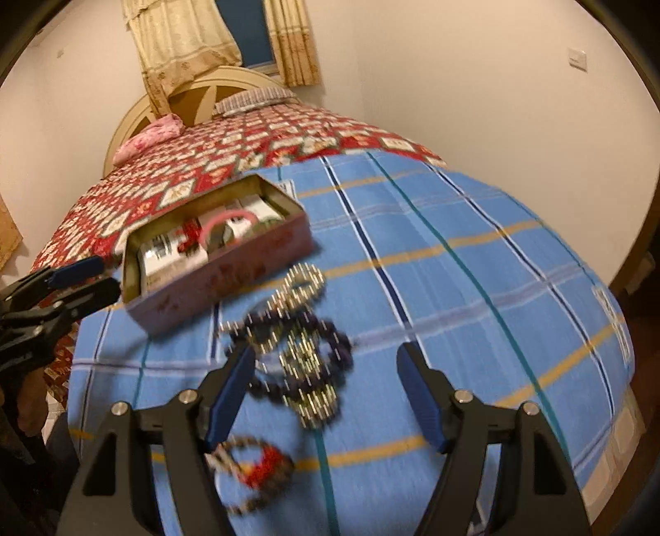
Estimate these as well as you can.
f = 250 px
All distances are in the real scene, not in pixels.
### Give an estimate of the distance between point (188,311) and point (164,155). Reply in plain English.
Best guess: 1205 millimeters.

### What's the depth to point (496,215)? Reply in plain English.
Around 244 millimeters.

### When you look at this picture and think about how far things are from the camera, which would you say is nearer, point (287,199) or point (188,311)? Reply in plain English.
Looks like point (188,311).

### From this vantage point, how far off is point (488,327)? Reply in plain English.
162 millimeters.

